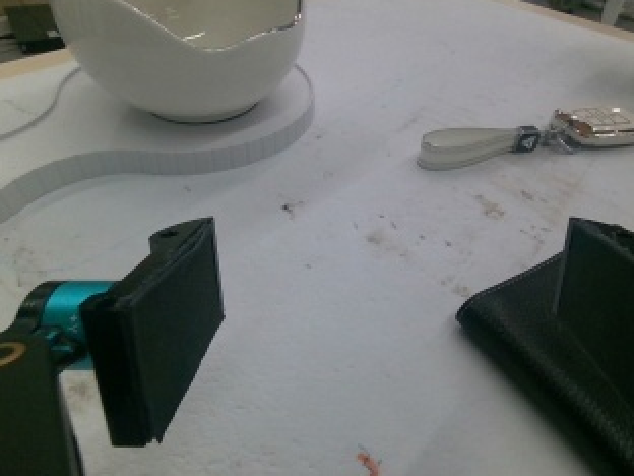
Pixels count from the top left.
<question>Could you estimate how far the point at (301, 316) is from the camera?</question>
<answer>19.2 cm.</answer>
<question>If I drew a straight line from the point at (368, 31) to the point at (511, 265), how long would it be?</question>
<answer>32.1 cm.</answer>
<question>Using depth, how far is the point at (228, 86) from the point at (523, 273)?</question>
<answer>17.8 cm.</answer>
<question>closer to camera: the point at (523, 273) or the point at (541, 338)?</question>
<answer>The point at (541, 338).</answer>
<question>Give me the depth of the point at (228, 86).</question>
<answer>24.1 cm.</answer>
<question>Work out how much farther the point at (511, 265) lies from the camera than the point at (72, 411) does.</question>
<answer>5.9 cm.</answer>
